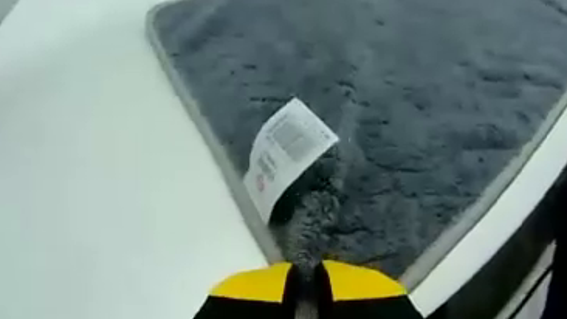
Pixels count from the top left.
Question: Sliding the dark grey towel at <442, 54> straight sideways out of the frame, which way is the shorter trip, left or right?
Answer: right

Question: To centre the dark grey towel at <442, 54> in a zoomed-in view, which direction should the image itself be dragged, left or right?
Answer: left

